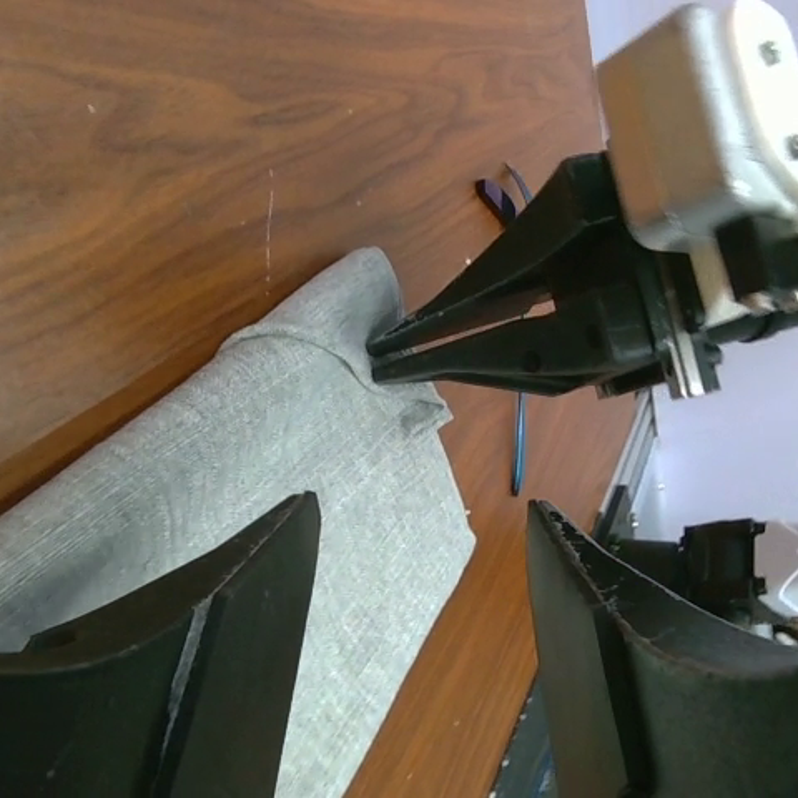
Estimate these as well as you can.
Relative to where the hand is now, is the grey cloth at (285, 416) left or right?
From what I can see, left.
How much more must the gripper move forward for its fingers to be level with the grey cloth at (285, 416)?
Approx. 63 millimetres.
